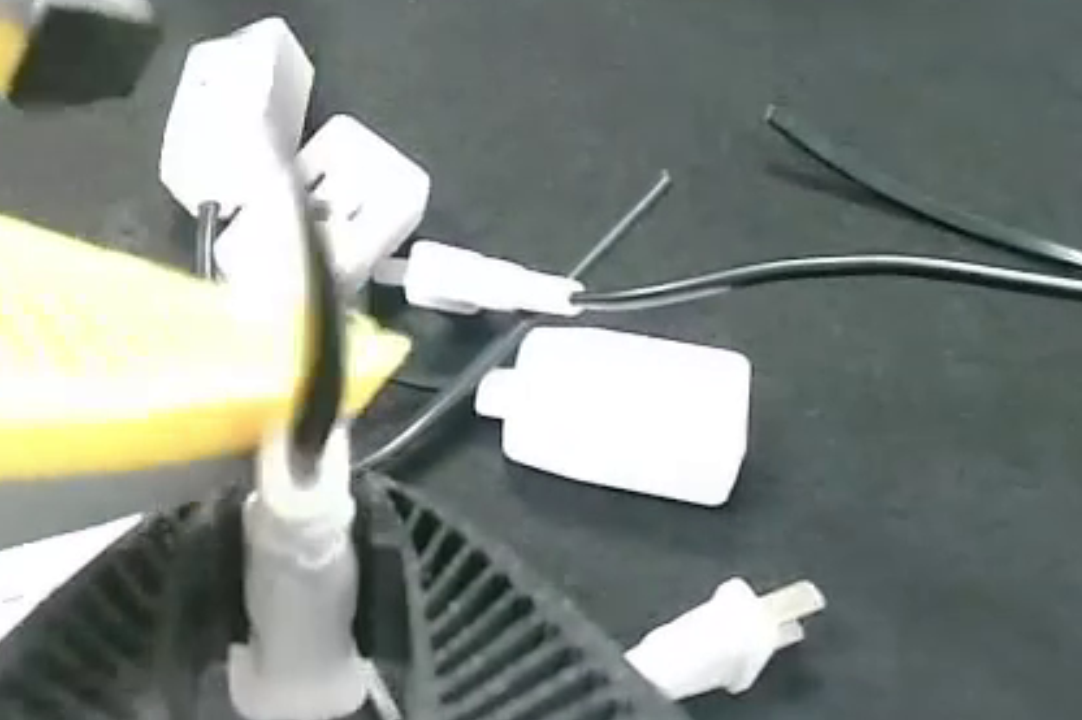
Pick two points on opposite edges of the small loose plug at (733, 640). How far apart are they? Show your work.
Real size ≈ 1.7 cm
Endpoints: (708, 602), (759, 678)
Size in the image = √((759 − 708)² + (678 − 602)²) = 92 px
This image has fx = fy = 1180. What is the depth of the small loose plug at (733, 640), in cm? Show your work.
Depth = focal length × real size ÷ size in the image = 1180 × 1.7 ÷ 92 = 21.8 cm
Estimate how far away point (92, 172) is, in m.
0.306
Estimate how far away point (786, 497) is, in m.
0.252
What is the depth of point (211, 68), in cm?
29.9
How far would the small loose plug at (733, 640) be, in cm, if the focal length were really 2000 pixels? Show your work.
Depth = focal length × real size ÷ size in the image = 2000 × 1.7 ÷ 92 = 37.0 cm
